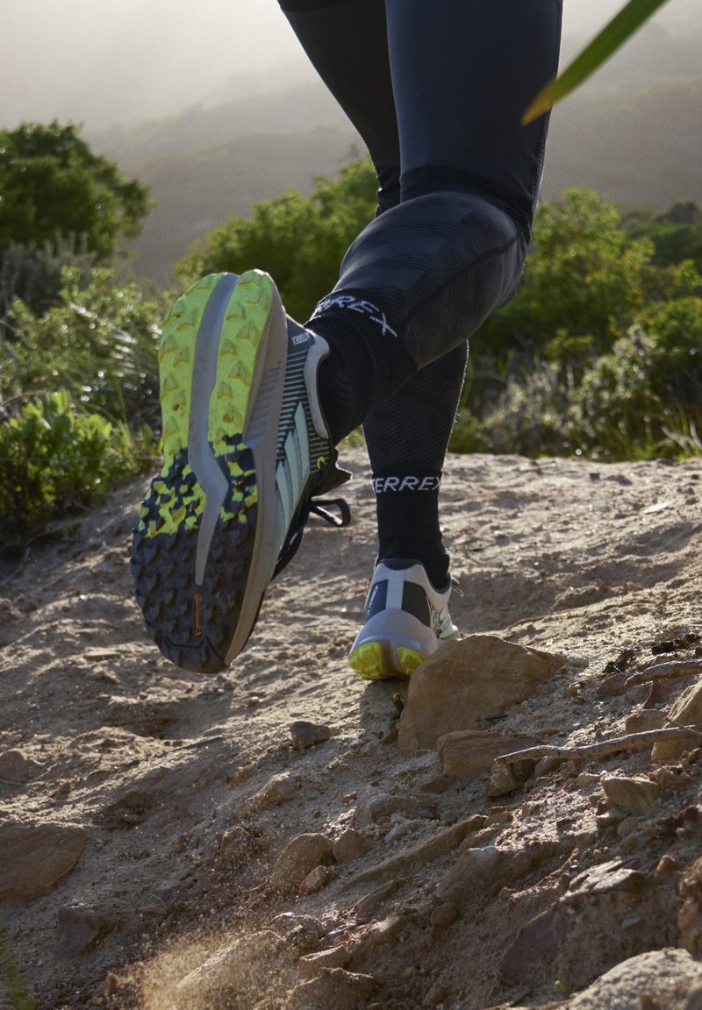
Length of the trail running shoe at (229, 465) (longest side)? Answer in cm. A rough figure will do. Say it as you would aloud.
thirty centimetres

Find the distance between the sandstone rock at (469, 686) and the camera. Answer in cm. A rough figure will do. Say it as you would aloud.
one hundred forty-one centimetres

Give the true size of the sandstone rock at (469, 686) along its longest axis. Answer in cm. A rough figure will do. Say it as you would aloud.
fifteen centimetres

